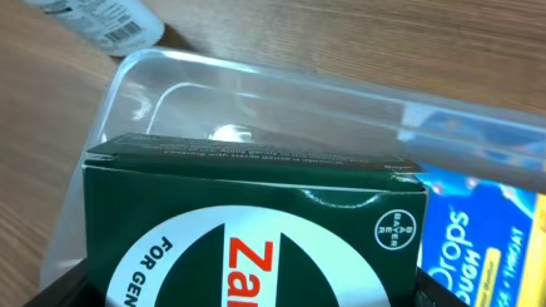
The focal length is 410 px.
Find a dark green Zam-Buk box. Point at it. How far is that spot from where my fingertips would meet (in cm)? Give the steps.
Where the fingertips would meet: pixel (255, 271), depth ~ 9.5 cm
Dark green Zam-Buk box: pixel (253, 238), depth ~ 7.0 cm
Ahead = object depth - fingertip depth = 7.0 - 9.5 = -2.5 cm
Right of the fingertips ~ 0.0 cm
Down from the fingertips ~ -1.5 cm
Distance = sqrt(ahead**2 + right**2 + down**2) = sqrt((-2.5)**2 + 0.0**2 + (-1.5)**2) = 2.9 cm
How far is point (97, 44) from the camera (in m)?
0.320
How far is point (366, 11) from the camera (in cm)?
27.8
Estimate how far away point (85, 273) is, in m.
0.077
